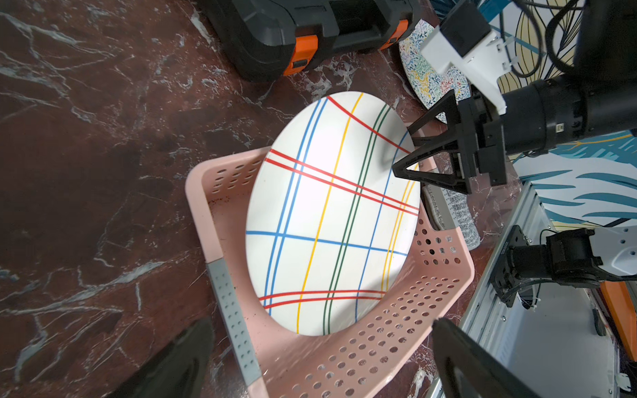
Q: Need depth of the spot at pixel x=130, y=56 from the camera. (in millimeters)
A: Relative to the camera, the spot at pixel x=130, y=56 sits at a depth of 235 mm.
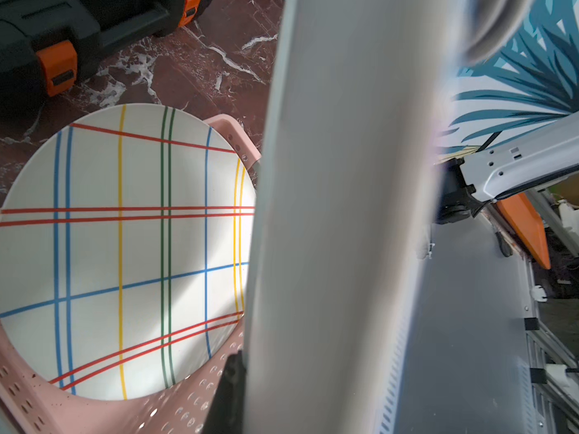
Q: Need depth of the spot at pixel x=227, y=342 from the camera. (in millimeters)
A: Relative to the camera, the spot at pixel x=227, y=342 sits at a depth of 310 mm.
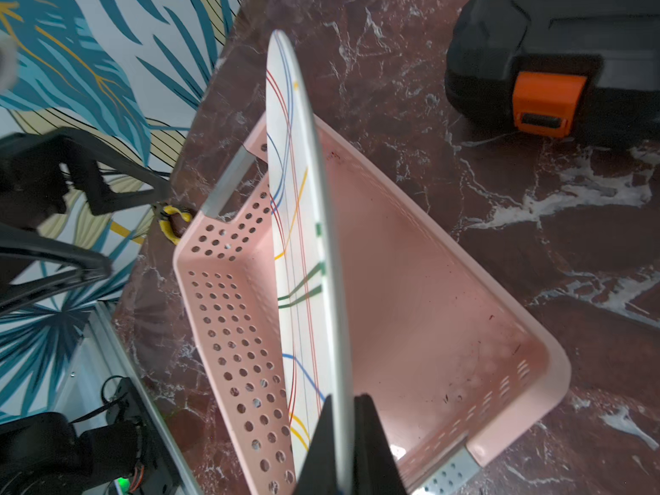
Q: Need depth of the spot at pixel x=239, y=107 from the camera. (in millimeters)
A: Relative to the camera, the spot at pixel x=239, y=107 sits at a depth of 466 mm.
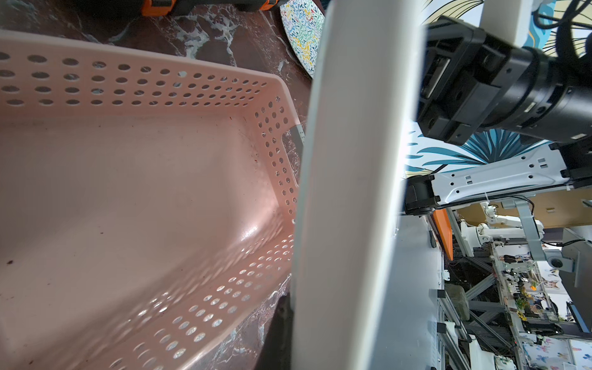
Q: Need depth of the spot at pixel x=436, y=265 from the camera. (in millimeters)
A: Relative to the camera, the spot at pixel x=436, y=265 sits at a depth of 864 mm.
